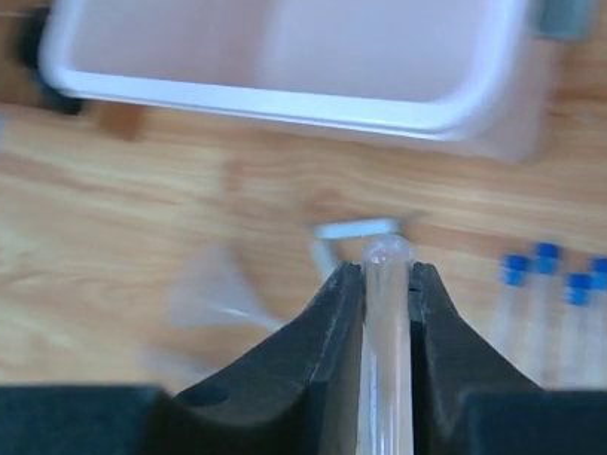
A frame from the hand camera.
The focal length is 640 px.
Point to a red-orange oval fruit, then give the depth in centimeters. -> no red-orange oval fruit in this image
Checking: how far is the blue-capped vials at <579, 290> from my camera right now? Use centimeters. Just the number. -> 33.5
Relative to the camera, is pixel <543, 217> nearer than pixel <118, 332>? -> yes
